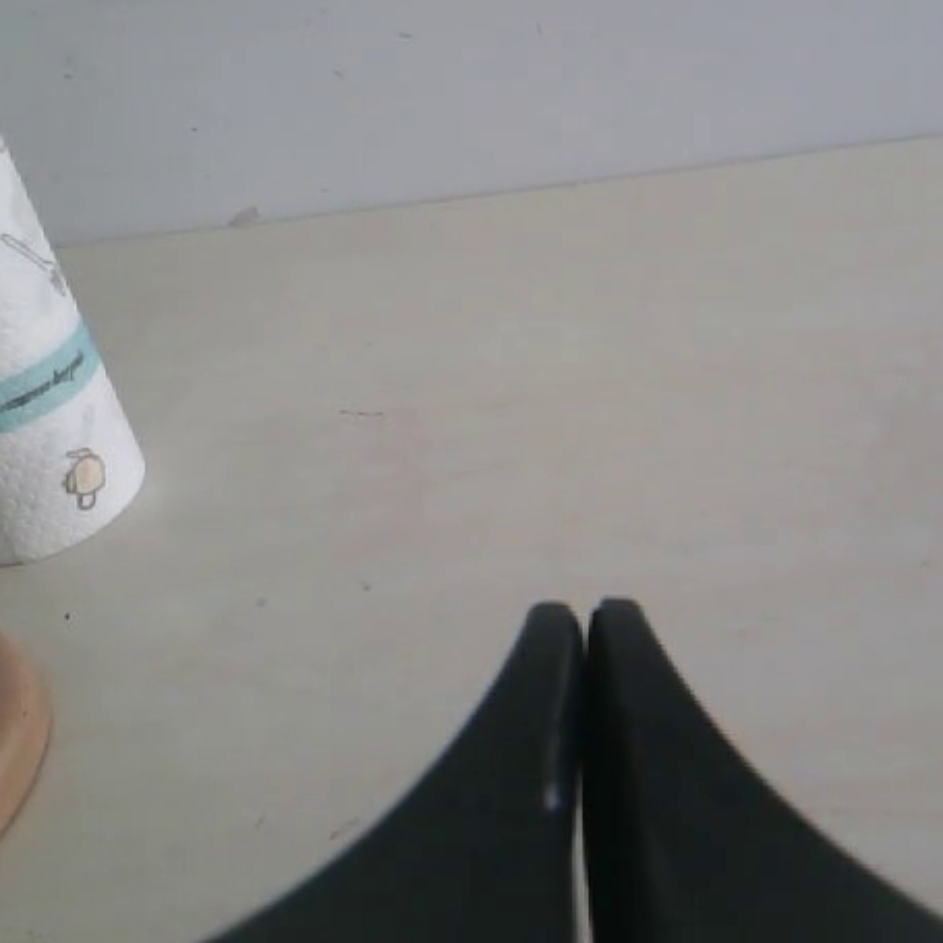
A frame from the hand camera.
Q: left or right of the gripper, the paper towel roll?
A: Should be left.
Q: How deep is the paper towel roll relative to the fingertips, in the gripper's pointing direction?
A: Roughly 26.9 cm ahead of the tips.
